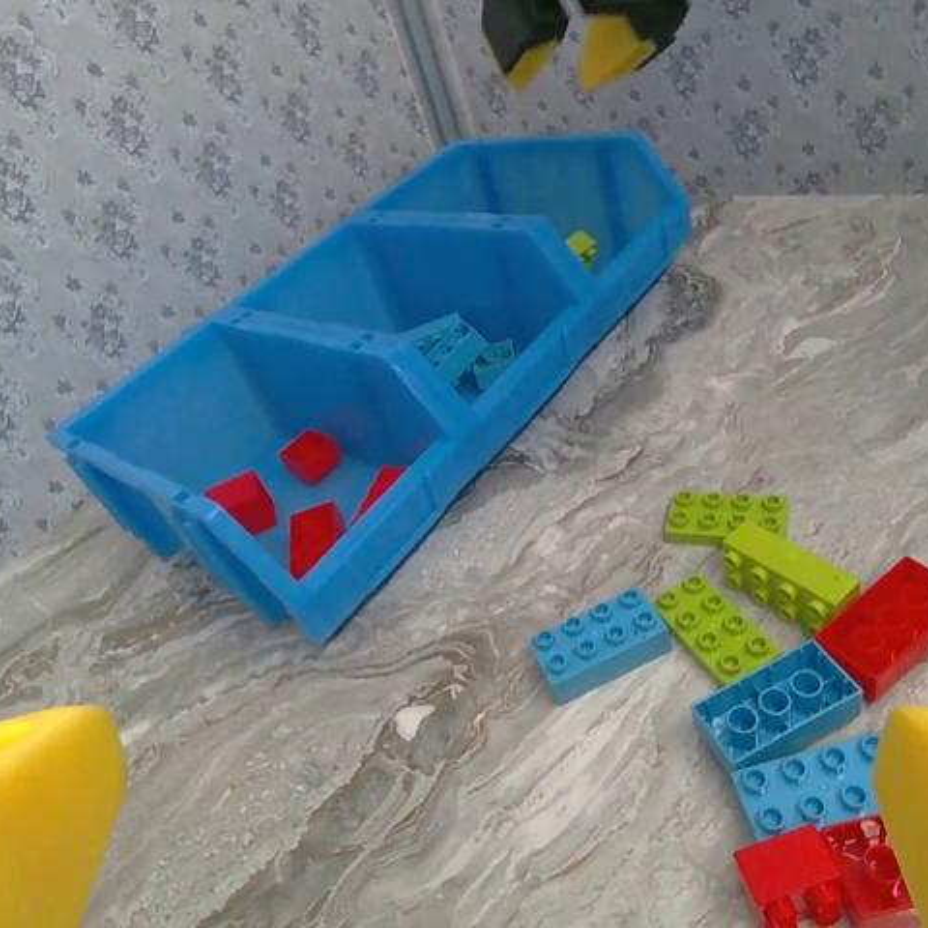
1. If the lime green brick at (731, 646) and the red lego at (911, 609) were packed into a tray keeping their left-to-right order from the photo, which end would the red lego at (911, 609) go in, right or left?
right
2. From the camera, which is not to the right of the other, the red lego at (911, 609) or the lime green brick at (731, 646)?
the lime green brick
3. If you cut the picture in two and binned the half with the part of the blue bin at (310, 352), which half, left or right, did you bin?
left
